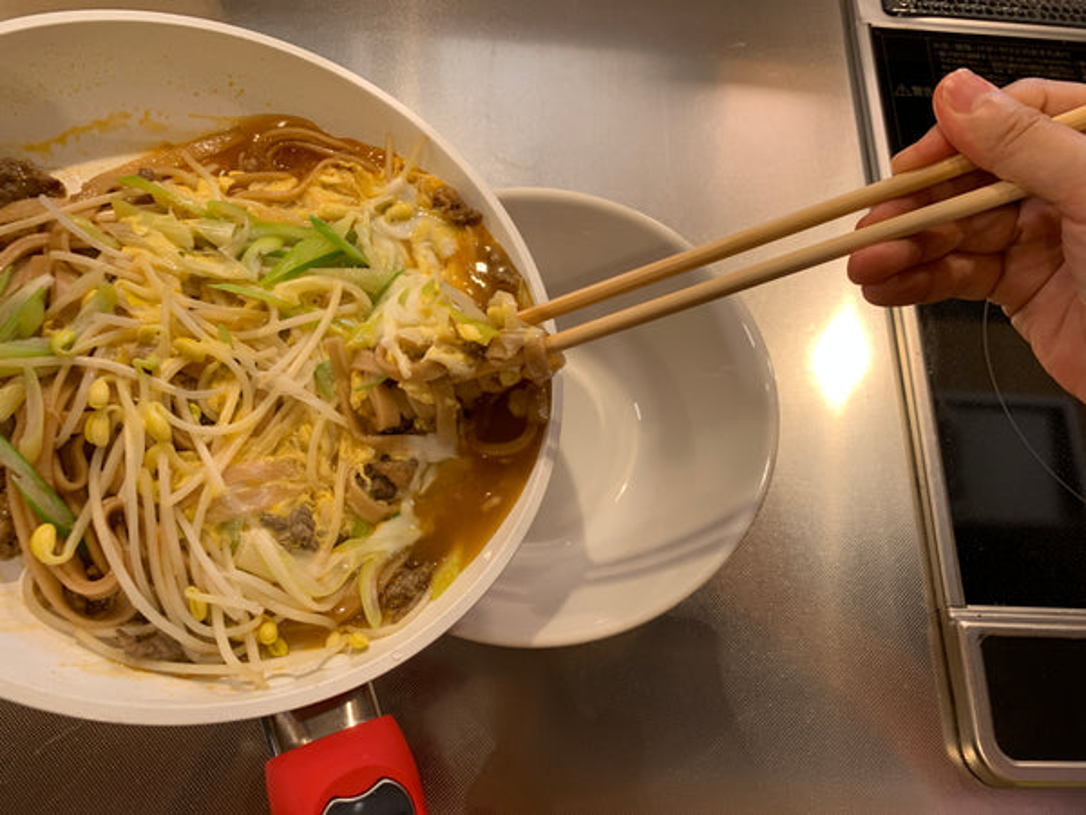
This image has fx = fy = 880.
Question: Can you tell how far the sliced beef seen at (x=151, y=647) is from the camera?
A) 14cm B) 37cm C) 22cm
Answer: B

